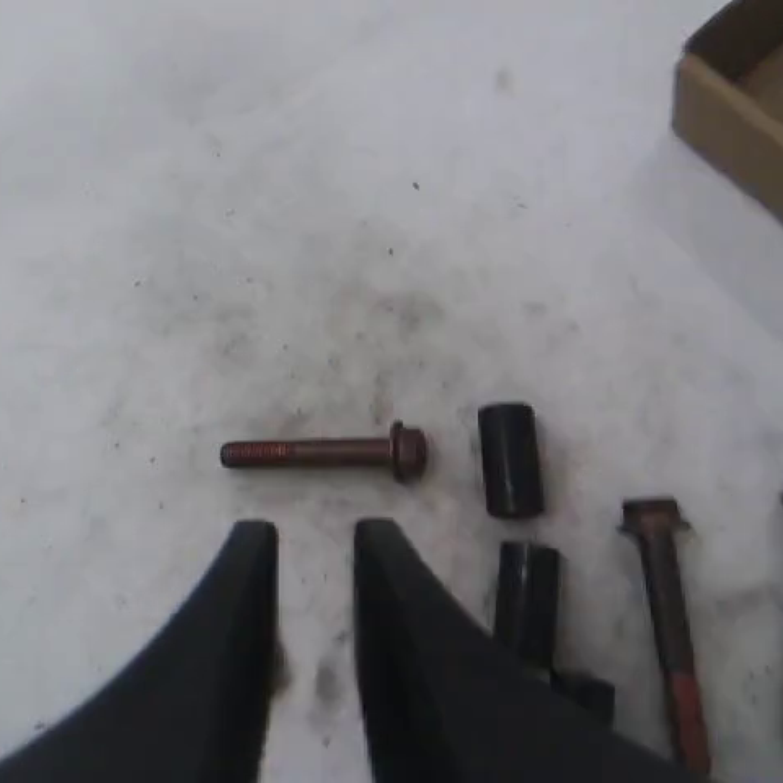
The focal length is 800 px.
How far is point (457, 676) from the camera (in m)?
0.076
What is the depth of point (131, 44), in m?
0.411
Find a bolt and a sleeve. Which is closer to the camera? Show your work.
Bolt: at (323, 452), depth ~ 29.7 cm
Sleeve: at (509, 462), depth ~ 27.0 cm
Compare the depths: 27.0 < 29.7
Closer to the camera: sleeve
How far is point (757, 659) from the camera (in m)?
0.244
